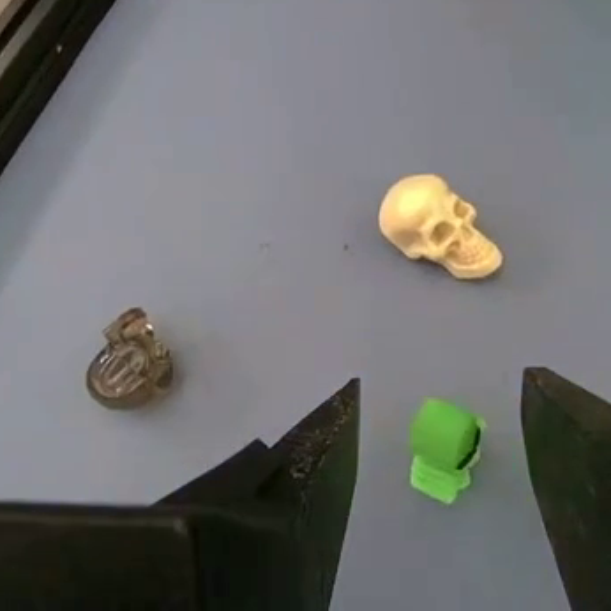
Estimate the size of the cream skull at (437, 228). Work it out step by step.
True size ~ 3.4 cm
Edge pixels: (390, 188), (490, 275)
Apparent size = sqrt((490 - 390)**2 + (275 - 188)**2) = 133 px
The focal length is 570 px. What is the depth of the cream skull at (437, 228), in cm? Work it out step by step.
Depth = focal length * true size / apparent size = 570 * 3.4 / 133 = 14.6 cm
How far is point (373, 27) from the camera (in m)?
0.197
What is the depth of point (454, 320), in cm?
14.7
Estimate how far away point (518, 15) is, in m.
0.190
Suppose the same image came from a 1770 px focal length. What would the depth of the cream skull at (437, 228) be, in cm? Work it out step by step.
Depth = focal length * true size / apparent size = 1770 * 3.4 / 133 = 45.2 cm
